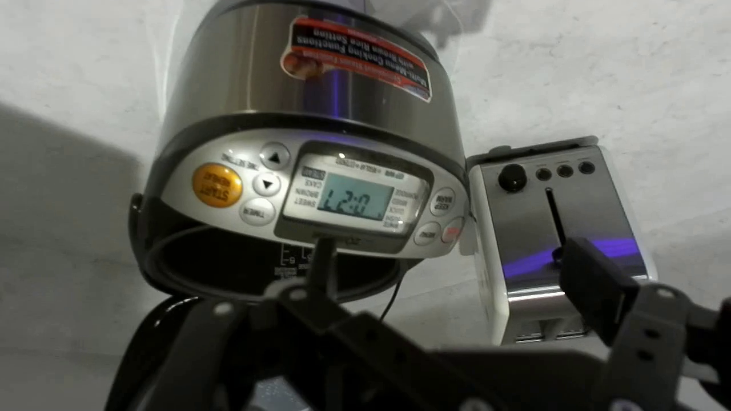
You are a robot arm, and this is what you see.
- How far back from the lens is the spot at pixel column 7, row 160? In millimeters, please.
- ~450 mm
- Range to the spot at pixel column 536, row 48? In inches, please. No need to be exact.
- ~14 in
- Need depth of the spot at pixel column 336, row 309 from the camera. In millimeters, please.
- ~107 mm
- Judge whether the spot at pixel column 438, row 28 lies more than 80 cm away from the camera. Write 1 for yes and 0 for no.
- 0
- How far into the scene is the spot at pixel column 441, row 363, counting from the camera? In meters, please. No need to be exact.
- ~0.08 m
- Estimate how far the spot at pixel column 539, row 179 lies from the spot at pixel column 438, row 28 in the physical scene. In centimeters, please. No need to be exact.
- ~21 cm
